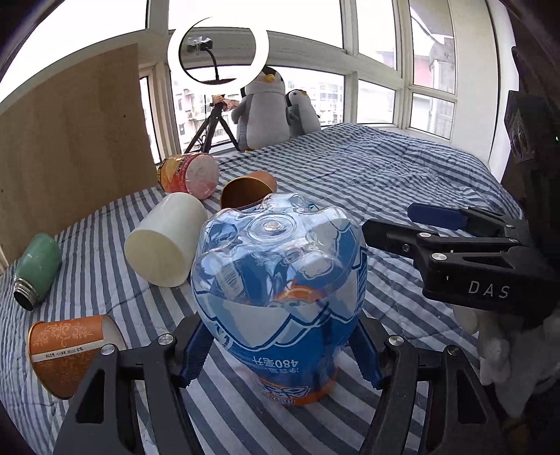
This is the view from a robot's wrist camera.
Query: Estimate the camera's range to the point at (441, 117). Answer in a sentence.
Result: Seen from the camera, the point at (441, 117) lies at a depth of 111.8 cm.
Query: Estimate the camera's range to the point at (318, 297). Answer in a sentence.
Result: Seen from the camera, the point at (318, 297) lies at a depth of 6.4 cm.
Query: Estimate the camera's range to the point at (198, 88). Answer in a sentence.
Result: Seen from the camera, the point at (198, 88) lies at a depth of 42.1 cm.
Query: Estimate the camera's range to the point at (122, 138). Answer in a sentence.
Result: Seen from the camera, the point at (122, 138) lies at a depth of 36.1 cm.
Query: Estimate the camera's range to the point at (132, 338). Answer in a sentence.
Result: Seen from the camera, the point at (132, 338) lies at a depth of 14.9 cm.
Query: Estimate the camera's range to the point at (268, 274). Answer in a sentence.
Result: Seen from the camera, the point at (268, 274) lies at a depth of 6.6 cm.
Query: How far from the camera would you say the point at (235, 321) is? Answer in a sentence.
Result: The photo places the point at (235, 321) at a depth of 6.7 cm.
